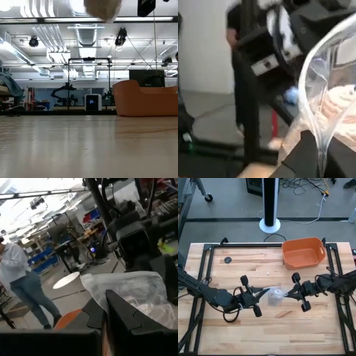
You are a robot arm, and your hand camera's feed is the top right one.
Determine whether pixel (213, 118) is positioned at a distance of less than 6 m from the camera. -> Yes.
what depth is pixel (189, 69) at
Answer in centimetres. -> 518.0 cm.
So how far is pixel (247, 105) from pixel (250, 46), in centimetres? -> 46.1 cm.
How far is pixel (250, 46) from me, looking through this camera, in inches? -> 9.0 in.
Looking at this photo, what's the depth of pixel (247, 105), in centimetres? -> 68.2 cm.
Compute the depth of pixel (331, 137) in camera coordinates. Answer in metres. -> 0.094 m.
